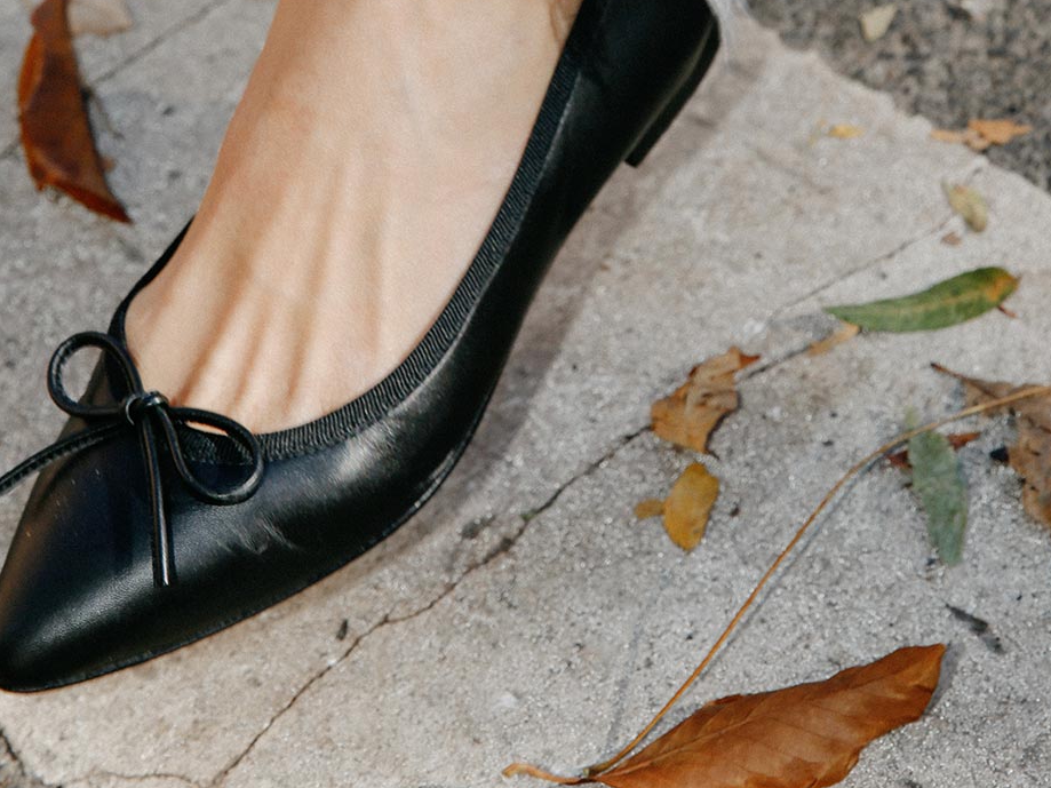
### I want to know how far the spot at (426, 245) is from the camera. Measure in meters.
0.505 meters

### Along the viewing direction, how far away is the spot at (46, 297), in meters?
0.577 meters

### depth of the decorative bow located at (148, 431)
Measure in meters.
0.477 meters

